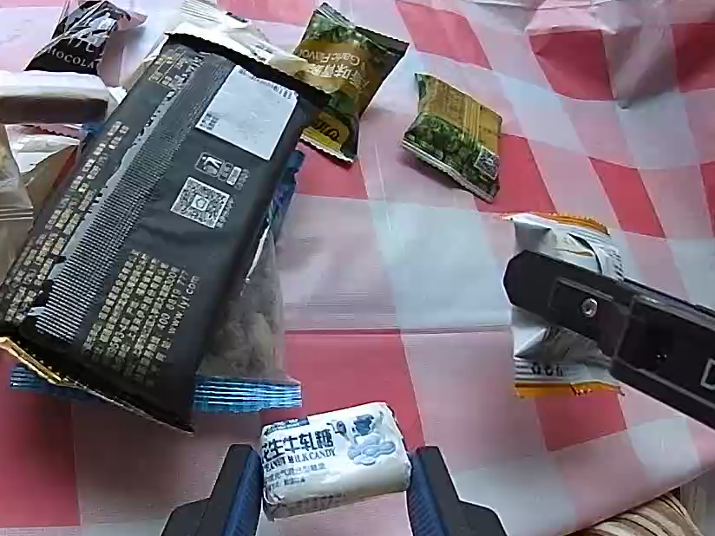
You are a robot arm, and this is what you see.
Operator: How wide does the white milk candy measure?
A: 2 centimetres
B: 1 centimetre
C: 5 centimetres
Robot: A
Operator: What's the depth of the white milk candy in this frame?
A: 5 centimetres
B: 12 centimetres
C: 2 centimetres
D: 1 centimetre
Robot: B
Operator: Quick question, how long is the white milk candy?
A: 3 centimetres
B: 17 centimetres
C: 10 centimetres
D: 6 centimetres
Robot: A
